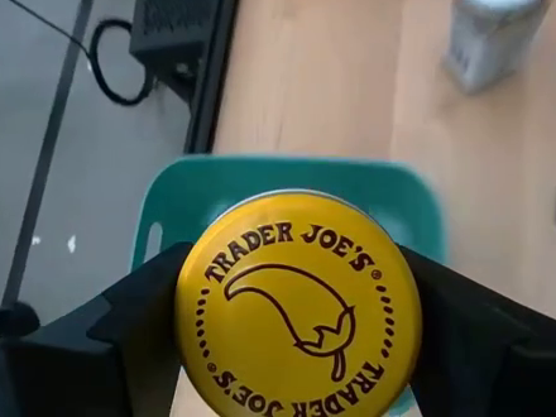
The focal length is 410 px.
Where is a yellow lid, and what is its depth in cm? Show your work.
Pixel: (300, 314)
Opposite edges: (176, 303), (418, 303)
Span in pixels = 418 - 176 = 242 px
Physical span ~ 4.5 cm
Depth = focal length * physical span / span in pixels = 410 * 4.5 / 242 = 7.6 cm
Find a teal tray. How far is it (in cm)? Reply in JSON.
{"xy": [206, 182], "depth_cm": 31.5}
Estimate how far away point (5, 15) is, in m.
1.908
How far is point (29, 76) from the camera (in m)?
1.753
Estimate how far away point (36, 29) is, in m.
1.810
